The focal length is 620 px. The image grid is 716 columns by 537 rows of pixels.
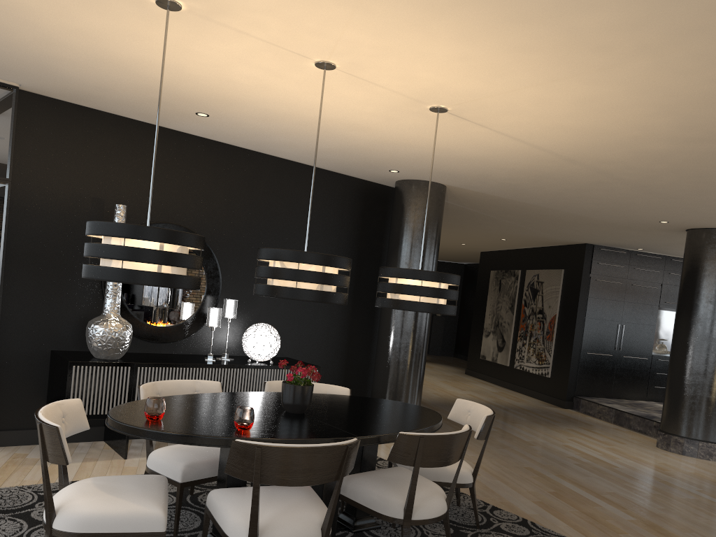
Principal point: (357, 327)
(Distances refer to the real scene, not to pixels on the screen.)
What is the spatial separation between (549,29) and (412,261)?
12.4 feet

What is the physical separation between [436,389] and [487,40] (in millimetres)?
8229

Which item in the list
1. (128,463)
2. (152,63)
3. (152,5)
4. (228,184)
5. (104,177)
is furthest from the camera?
(228,184)

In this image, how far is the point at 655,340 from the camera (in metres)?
11.4

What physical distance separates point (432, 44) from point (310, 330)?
3.84m

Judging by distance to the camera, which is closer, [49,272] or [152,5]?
[152,5]

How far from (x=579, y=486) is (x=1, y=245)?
5183mm

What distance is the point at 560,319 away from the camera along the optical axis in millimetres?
10526

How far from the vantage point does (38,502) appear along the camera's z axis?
374 cm

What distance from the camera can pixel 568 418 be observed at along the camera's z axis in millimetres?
9230

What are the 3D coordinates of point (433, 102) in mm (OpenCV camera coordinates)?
(473, -1418, 3886)

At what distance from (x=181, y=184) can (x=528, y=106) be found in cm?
312

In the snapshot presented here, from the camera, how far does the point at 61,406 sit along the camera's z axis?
2997 mm

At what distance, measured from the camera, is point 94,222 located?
2.74 metres

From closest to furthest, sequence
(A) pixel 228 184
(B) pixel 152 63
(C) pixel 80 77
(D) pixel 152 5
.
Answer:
(D) pixel 152 5, (B) pixel 152 63, (C) pixel 80 77, (A) pixel 228 184

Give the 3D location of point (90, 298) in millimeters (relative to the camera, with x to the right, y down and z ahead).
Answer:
(-2213, -238, 5106)

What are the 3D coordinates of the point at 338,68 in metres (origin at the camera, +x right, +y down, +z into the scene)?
(-0.11, -1.46, 3.47)

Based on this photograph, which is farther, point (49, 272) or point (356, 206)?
point (356, 206)

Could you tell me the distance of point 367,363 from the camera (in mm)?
7015

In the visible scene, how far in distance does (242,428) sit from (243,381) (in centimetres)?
246

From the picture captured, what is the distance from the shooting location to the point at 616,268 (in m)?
10.2

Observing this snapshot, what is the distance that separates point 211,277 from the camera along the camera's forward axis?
571 centimetres

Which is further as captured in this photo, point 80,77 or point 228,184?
point 228,184
